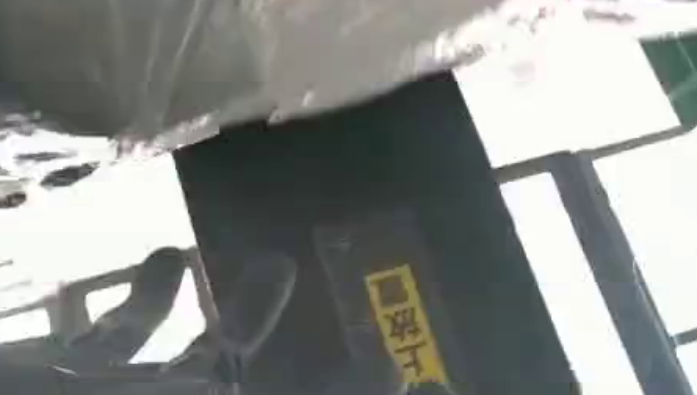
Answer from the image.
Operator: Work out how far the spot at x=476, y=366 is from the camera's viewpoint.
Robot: 28.5 centimeters
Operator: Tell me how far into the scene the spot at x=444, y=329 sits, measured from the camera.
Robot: 28.8 centimeters
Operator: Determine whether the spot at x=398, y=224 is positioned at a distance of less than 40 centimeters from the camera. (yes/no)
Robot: yes
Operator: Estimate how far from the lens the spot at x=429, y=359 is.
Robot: 28.4 centimeters
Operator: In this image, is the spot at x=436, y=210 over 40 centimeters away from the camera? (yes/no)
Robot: no
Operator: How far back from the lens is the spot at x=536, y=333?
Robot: 29.2 centimeters
